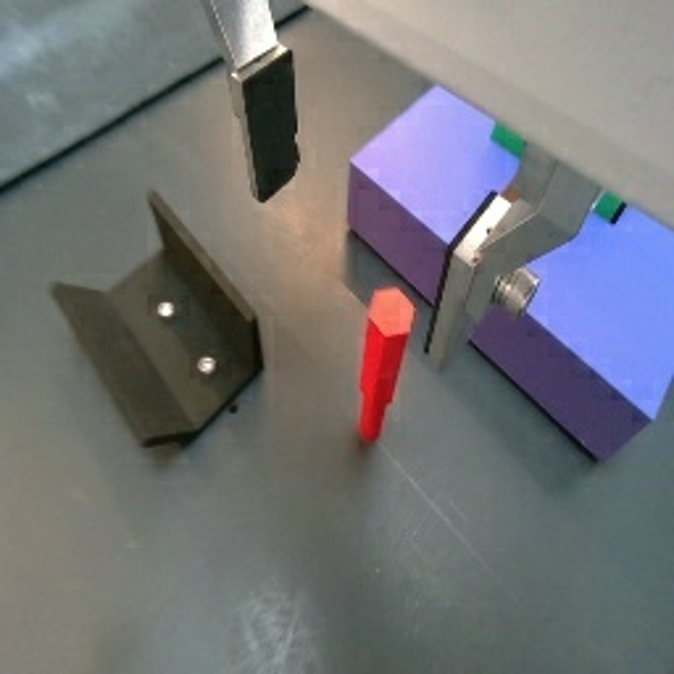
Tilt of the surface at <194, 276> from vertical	5°
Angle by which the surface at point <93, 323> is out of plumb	38°
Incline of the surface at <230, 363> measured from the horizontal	3°
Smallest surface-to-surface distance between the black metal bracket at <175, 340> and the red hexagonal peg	70 millimetres
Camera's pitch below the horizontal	56°
